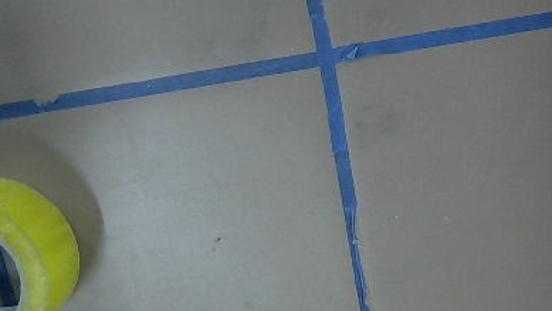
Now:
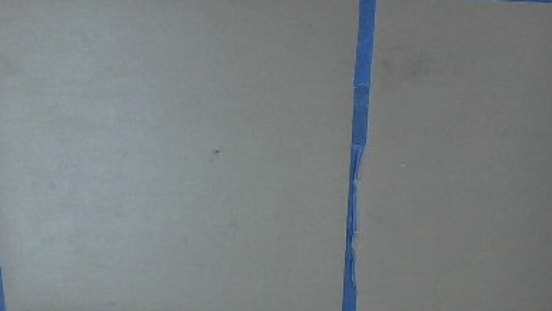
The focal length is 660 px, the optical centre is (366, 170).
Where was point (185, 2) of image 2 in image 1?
[159, 108]
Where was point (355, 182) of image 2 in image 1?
[354, 242]
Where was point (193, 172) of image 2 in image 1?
[200, 263]
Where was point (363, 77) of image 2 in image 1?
[340, 142]
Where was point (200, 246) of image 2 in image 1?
out of view
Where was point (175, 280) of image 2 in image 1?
out of view
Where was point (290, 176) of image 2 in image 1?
[291, 249]
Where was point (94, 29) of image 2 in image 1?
[82, 150]
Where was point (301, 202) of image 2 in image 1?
[307, 271]
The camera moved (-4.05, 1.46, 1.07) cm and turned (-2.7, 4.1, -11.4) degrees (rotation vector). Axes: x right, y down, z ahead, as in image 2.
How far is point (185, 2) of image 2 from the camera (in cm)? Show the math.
Same point in image 1: (159, 108)
Lens distortion: small
Without the rotation = (159, 108) rotated by (2.7, -4.1, 11.4) degrees = (125, 29)
Parallax in x = 125 - 185 = -60 px
Pixels from centre = 125 - 366 = -241 px
Depth = (focal length × move right - pixels from centre × move ahead) / parallax = (660 × (-4.05) - (-241) × 1.07) / (-60) = (-2673 - (-257.87)) / (-60) = -2415.13 / (-60) = 40.3 cm
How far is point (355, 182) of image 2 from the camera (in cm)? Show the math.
Same point in image 1: (354, 242)
Lens distortion: small
Without the rotation = (354, 242) rotated by (2.7, -4.1, 11.4) degrees = (296, 203)
Parallax in x = 296 - 355 = -59 px
Pixels from centre = 296 - 366 = -70 px
Depth = (focal length × move right - pixels from centre × move ahead) / parallax = (660 × (-4.05) - (-70) × 1.07) / (-59) = (-2673 - (-74.9)) / (-59) = -2598.1 / (-59) = 44.0 cm
